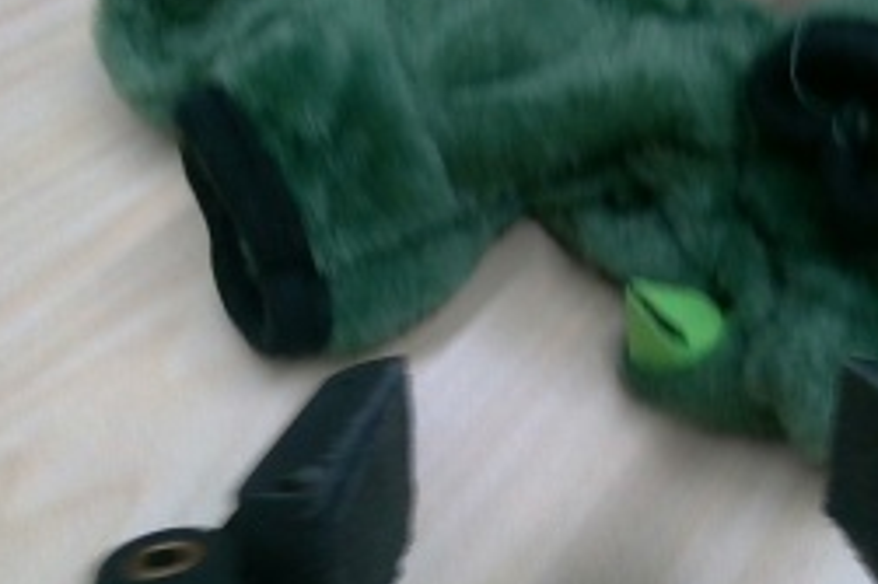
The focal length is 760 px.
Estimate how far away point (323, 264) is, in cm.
14.4
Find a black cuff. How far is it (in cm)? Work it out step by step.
Location: (253, 243)
Edge pixels: (198, 91), (298, 356)
Size in the image = sqrt((298 - 198)**2 + (356 - 91)**2) = 283 px
Physical size ~ 5.0 cm
Depth = focal length * physical size / size in the image = 760 * 5.0 / 283 = 13.4 cm
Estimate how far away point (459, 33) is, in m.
0.150
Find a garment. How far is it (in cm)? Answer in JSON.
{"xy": [655, 155], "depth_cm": 15.4}
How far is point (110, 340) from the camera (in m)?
0.154
